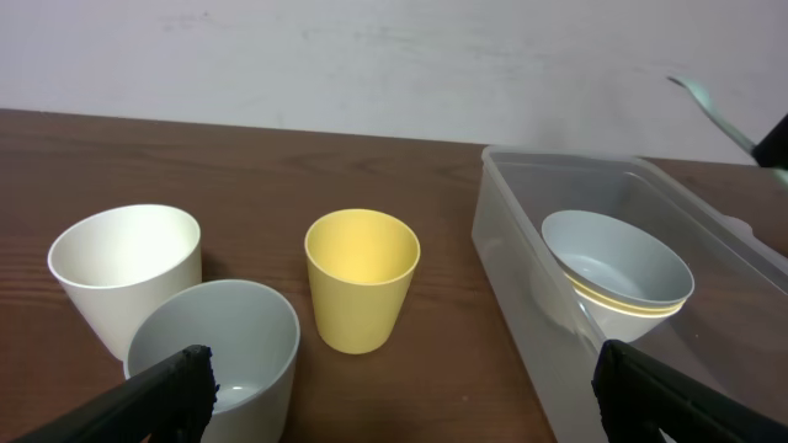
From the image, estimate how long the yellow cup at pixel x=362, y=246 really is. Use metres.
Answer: roughly 0.103 m
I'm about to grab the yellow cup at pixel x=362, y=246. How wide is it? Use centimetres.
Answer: roughly 6.3 cm
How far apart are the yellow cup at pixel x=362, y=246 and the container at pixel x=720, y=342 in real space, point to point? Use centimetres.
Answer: roughly 29.7 cm
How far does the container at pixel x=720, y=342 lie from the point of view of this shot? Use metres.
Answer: roughly 0.318 m
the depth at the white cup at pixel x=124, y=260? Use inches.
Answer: roughly 10.5 in
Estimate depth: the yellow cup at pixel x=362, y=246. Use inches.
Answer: roughly 11.9 in
